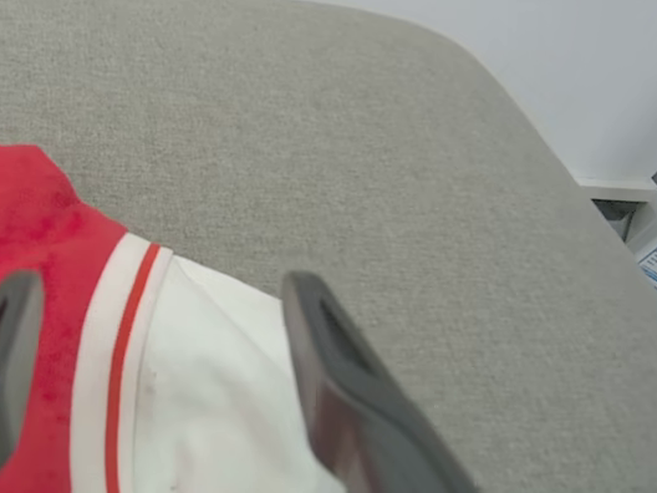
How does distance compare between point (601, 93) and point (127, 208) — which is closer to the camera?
point (127, 208)

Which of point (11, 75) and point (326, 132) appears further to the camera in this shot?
point (326, 132)

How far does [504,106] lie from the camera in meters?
0.427

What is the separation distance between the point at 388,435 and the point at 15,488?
0.365ft

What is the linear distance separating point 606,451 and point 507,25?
0.540 metres

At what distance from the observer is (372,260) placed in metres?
0.264

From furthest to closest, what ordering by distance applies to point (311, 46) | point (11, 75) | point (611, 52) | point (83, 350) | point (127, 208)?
1. point (611, 52)
2. point (311, 46)
3. point (11, 75)
4. point (127, 208)
5. point (83, 350)

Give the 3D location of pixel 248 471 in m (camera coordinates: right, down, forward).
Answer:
(-0.021, 0.062, 0.166)

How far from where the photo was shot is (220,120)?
290mm

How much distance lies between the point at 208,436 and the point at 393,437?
0.098m

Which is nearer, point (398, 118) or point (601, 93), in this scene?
point (398, 118)

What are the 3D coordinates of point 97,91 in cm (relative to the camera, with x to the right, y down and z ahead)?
(-10.6, -7.4, 27.0)

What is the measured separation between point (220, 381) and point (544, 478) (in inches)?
4.90

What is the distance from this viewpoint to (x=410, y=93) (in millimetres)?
378

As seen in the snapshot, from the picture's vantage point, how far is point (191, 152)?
0.266 meters

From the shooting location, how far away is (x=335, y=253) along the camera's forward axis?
10.16 inches

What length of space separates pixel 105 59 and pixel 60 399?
7.84 inches

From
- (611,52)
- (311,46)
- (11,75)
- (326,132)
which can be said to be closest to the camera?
(11,75)

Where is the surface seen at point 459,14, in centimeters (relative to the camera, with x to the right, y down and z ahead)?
(12.6, -23.2, 66.3)

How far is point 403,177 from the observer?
0.315 metres

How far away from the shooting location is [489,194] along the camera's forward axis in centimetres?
33.4

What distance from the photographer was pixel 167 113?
0.914 feet

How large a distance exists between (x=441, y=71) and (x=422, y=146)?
0.099m
